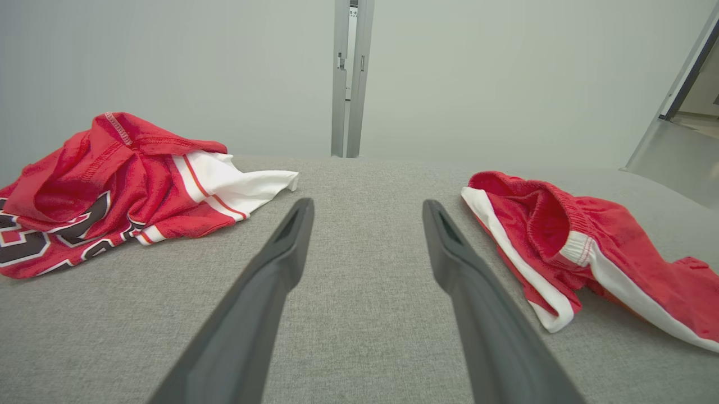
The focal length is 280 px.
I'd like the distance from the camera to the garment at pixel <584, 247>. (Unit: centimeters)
It's roughly 20.3 centimeters from the lens.
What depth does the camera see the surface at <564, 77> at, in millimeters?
That's 735 millimeters.
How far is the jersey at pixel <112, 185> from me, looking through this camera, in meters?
The jersey at pixel <112, 185> sits about 0.254 meters away.
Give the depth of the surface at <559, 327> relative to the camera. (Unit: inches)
Approximately 8.1 inches.
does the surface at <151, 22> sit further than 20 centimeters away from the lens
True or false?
true
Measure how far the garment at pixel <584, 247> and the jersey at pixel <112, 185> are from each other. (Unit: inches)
That's roughly 16.3 inches.
